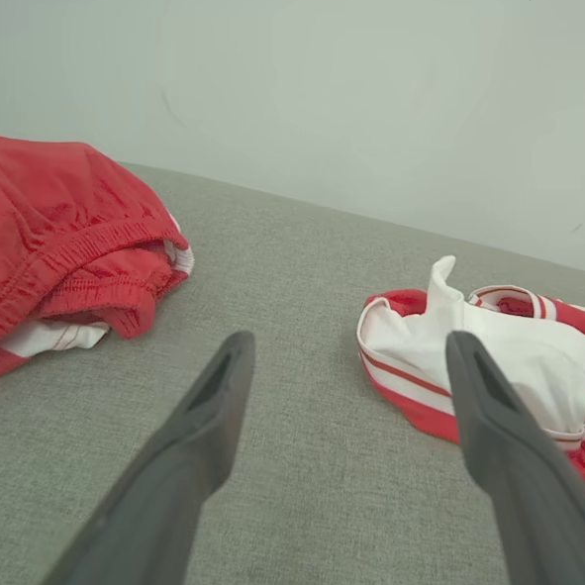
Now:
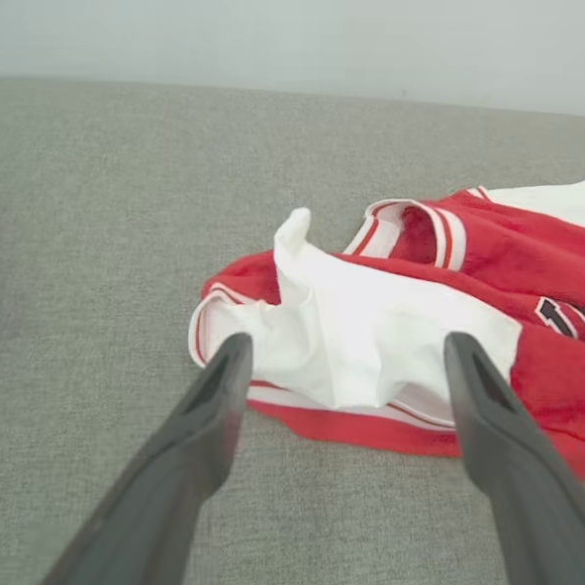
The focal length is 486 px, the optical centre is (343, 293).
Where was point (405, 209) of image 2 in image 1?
[505, 296]
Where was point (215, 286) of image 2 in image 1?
[378, 299]
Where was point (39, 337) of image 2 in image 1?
[223, 323]
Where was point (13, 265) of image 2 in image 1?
[206, 278]
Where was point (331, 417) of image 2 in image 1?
[444, 418]
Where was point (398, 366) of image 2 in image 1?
[511, 371]
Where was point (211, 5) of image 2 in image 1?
[344, 159]
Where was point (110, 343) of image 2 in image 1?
[275, 338]
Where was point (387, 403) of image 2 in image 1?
hidden
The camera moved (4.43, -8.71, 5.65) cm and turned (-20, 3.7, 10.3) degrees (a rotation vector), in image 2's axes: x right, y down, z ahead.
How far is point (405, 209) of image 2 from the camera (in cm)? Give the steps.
In image 1: (505, 296)
Lens distortion: small
Without the rotation = (505, 296) rotated by (20, -3.7, -10.3) degrees = (463, 93)
Shift in y = 93 - 209 = -116 px
Pixels from centre = 93 - 293 = -200 px
Depth = (focal length · move down - pixels from centre · move ahead) / shift = (486 · (-8.71) - (-200) · 5.65) / (-116) = (-4233.06 - (-1130)) / (-116) = -3103.06 / (-116) = 26.8 cm
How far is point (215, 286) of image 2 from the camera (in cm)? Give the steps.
In image 1: (378, 299)
Lens distortion: small
Without the rotation = (378, 299) rotated by (20, -3.7, -10.3) degrees = (332, 120)
Shift in y = 120 - 286 = -166 px
Pixels from centre = 120 - 293 = -173 px
Depth = (focal length · move down - pixels from centre · move ahead) / shift = (486 · (-8.71) - (-173) · 5.65) / (-166) = (-4233.06 - (-977.45)) / (-166) = -3255.61 / (-166) = 19.6 cm
